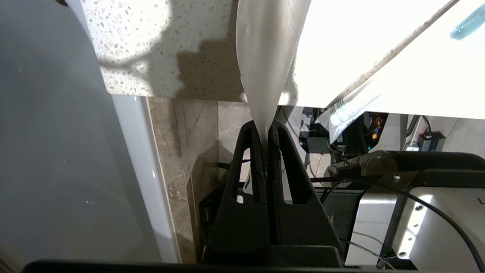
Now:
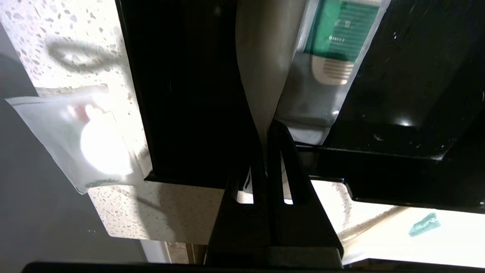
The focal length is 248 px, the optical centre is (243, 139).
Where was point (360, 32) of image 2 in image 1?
out of view
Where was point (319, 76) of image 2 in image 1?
out of view
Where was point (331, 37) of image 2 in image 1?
out of view
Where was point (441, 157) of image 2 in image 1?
out of view
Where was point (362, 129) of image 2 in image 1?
out of view
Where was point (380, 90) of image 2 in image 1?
out of view
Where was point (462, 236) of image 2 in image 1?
out of view
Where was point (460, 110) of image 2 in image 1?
out of view
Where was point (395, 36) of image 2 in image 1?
out of view
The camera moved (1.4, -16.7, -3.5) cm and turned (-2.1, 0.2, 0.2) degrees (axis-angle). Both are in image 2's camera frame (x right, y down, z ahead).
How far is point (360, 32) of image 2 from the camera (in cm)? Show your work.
Match in image 1: out of view, so can't triangulate
Estimated depth ~ 12.8 cm
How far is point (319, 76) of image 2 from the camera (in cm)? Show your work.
Match in image 1: out of view, so can't triangulate
Estimated depth ~ 14.6 cm
